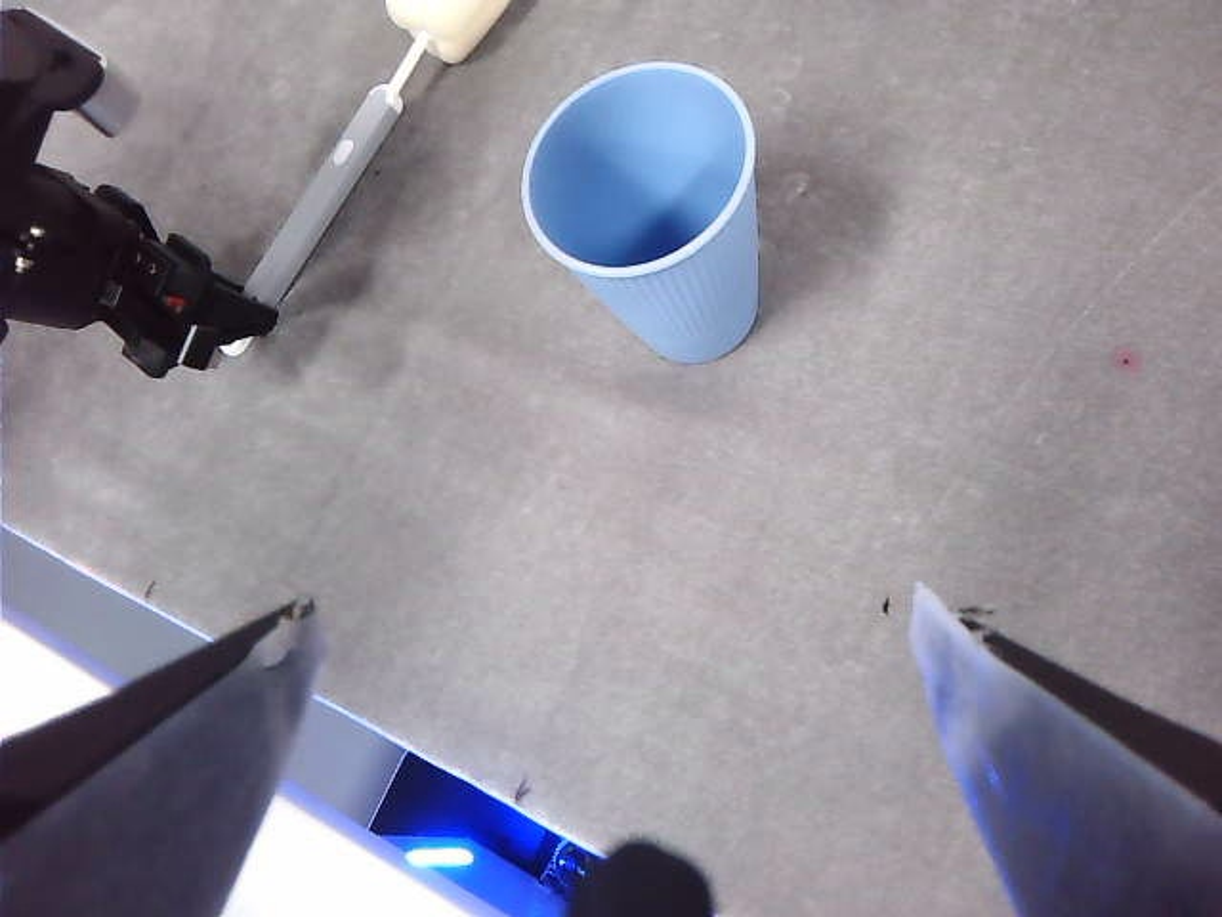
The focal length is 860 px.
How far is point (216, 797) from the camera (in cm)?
9.8
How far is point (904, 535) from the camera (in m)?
0.338
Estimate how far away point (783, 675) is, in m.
0.335
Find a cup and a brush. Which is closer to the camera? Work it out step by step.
Cup: at (650, 213), depth ≈ 37.1 cm
Brush: at (335, 182), depth ≈ 46.0 cm
Compare the depths: 37.1 < 46.0
Closer to the camera: cup
